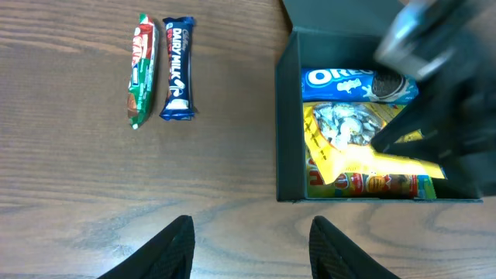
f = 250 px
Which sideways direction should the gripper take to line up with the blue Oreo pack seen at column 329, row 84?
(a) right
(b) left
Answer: a
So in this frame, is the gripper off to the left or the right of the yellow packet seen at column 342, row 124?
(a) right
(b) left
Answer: b
